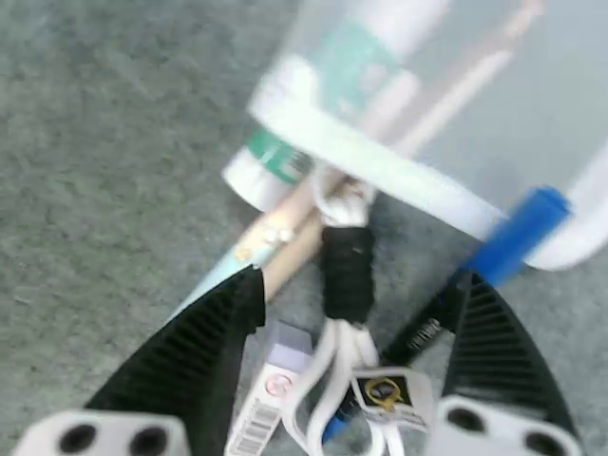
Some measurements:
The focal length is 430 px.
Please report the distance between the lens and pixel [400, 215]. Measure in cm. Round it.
15 centimeters
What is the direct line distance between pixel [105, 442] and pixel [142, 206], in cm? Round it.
10 centimeters
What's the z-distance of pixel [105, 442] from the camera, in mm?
69 millimeters
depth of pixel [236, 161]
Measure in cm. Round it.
14 centimeters
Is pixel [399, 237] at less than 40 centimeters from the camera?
Yep
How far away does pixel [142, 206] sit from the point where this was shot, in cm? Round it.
15 centimeters
